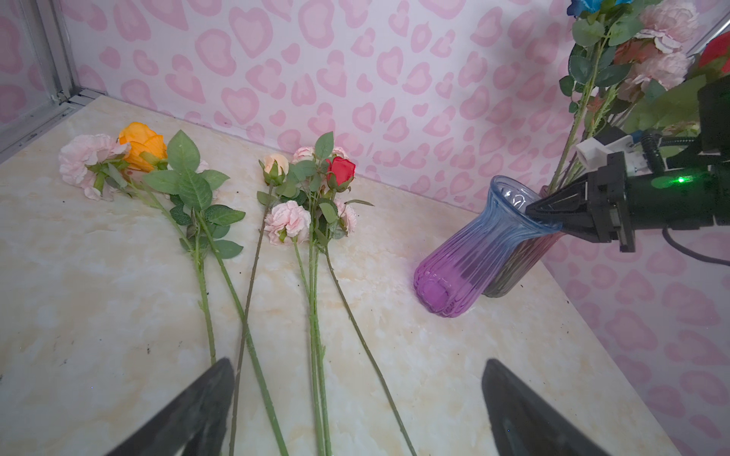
Query: Which is farther out, point [171, 176] or point [257, 102]?
Result: point [257, 102]
Query: Estimate the camera's range to point [190, 240]. Roughly is fine.
Result: around 35 cm
Query: Could you estimate how far the flower stems located at [316, 346] is from the camera? Roughly is fine.
Result: around 33 cm
Query: Which has the lower depth value, point [388, 208] or point [422, 427]?
Result: point [422, 427]
Query: Give me the range from the camera to point [350, 402]. Roughly is fine.
Result: around 30 cm
Query: I'd like the distance from the camera to point [496, 277]. Roughly is fine.
Result: around 51 cm
